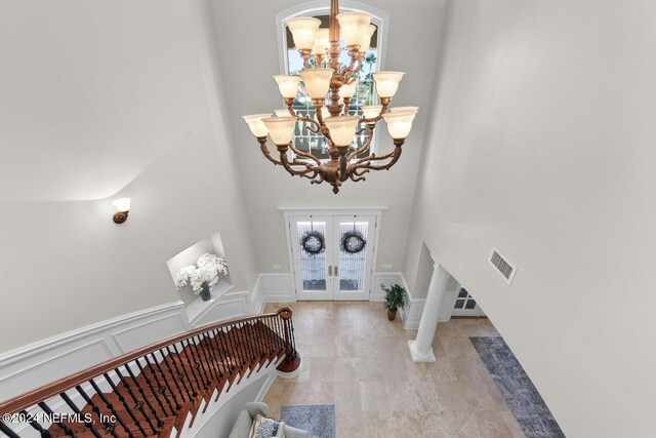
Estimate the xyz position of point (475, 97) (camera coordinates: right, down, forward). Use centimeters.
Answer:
(153, -126, 298)

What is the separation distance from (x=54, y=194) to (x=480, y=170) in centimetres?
400

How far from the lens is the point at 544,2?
6.75ft

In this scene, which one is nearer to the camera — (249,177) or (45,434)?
(45,434)

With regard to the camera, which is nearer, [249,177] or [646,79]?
[646,79]

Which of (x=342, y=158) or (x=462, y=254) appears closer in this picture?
(x=342, y=158)

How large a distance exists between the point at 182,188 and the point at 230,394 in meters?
2.61

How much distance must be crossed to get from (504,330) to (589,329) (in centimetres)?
87

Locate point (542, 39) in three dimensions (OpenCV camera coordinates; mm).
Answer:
(1550, -1295, 2068)

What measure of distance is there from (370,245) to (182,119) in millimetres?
3786

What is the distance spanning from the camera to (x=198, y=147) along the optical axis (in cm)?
379

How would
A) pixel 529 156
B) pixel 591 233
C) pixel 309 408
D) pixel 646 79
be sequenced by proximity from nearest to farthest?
pixel 646 79
pixel 591 233
pixel 529 156
pixel 309 408

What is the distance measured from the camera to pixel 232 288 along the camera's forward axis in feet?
16.7

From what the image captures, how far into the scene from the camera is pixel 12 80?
217 centimetres

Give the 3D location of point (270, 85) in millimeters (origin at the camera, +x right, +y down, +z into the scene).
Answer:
(-844, -1942, 4176)

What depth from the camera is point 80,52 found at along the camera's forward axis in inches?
101

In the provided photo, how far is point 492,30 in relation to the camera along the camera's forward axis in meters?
2.68

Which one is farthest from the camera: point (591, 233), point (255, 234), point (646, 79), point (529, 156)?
point (255, 234)

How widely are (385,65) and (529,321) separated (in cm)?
359

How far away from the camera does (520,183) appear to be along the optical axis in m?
2.32

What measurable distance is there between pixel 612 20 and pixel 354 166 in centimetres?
166

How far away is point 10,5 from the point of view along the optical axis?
82.4 inches

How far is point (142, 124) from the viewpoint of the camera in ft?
10.4
